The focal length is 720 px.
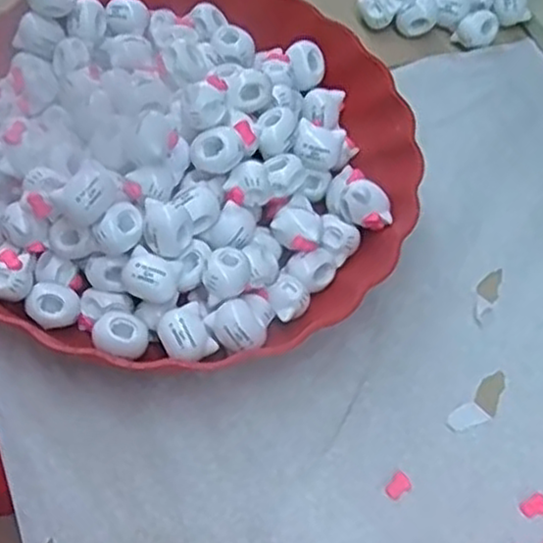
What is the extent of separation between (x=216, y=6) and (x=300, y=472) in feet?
0.885

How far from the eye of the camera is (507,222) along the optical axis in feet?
1.378

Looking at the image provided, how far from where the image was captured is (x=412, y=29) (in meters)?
0.488

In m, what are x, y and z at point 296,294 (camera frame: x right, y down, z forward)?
(0.012, 0.011, 0.353)

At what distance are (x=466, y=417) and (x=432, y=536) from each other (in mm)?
61

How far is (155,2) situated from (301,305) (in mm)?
205

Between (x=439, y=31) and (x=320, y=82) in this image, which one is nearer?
(x=320, y=82)

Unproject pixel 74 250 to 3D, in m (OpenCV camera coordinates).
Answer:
(-0.092, -0.010, 0.335)

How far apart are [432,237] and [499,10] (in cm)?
18.2

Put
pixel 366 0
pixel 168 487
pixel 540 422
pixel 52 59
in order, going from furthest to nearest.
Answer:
pixel 366 0 > pixel 52 59 > pixel 540 422 > pixel 168 487

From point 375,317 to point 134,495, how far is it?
0.151 metres

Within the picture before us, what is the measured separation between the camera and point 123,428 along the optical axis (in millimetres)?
320

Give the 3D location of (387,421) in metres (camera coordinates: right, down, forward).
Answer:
(0.054, 0.071, 0.345)

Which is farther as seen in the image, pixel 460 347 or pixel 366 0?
pixel 366 0

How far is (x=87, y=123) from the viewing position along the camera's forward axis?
1.160ft

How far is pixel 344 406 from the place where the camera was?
1.137 ft

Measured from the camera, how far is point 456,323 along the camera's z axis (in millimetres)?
380

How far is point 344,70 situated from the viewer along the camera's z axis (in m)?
0.422

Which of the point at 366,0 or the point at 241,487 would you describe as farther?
the point at 366,0

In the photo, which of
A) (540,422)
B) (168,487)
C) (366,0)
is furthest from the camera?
(366,0)

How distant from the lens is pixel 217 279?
0.321 meters

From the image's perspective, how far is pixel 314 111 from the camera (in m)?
0.415

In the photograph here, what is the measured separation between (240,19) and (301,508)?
10.87 inches
